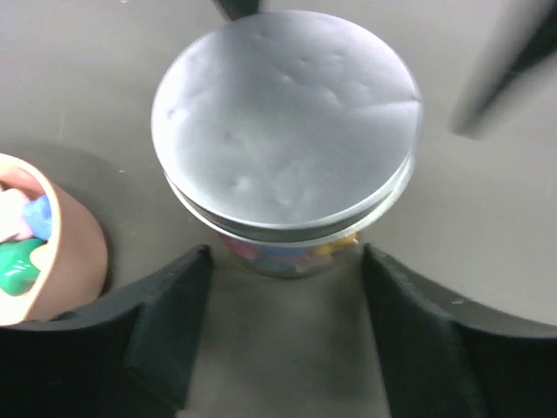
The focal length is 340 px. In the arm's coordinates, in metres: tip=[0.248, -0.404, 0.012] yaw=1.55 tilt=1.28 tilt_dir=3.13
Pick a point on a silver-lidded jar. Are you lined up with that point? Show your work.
Silver-lidded jar: at (287, 117)
Where the gripper would land if it went straight down: (285, 253)
Offset right in the image ≈ 0.003 m
Offset up in the image ≈ 0.022 m
Image right, in the arm's axes = (cos(yaw), sin(yaw)) = (cos(1.55), sin(1.55)) = (0.021, 1.000)
Image up, in the arm's axes = (-sin(yaw), cos(yaw)) = (-1.000, 0.021)
Move = offset right × image right + offset up × image up = 0.003 × (0.021, 1.000) + 0.022 × (-1.000, 0.021) = (-0.022, 0.003) m
Target = tip + move = (0.248, -0.404) + (-0.022, 0.003) = (0.226, -0.401) m
Distance to move = √((-0.022)² + 0.003²) = 0.022 m
Lined up (within 0.02 m)? 0.022 ≥ 0.02, so no
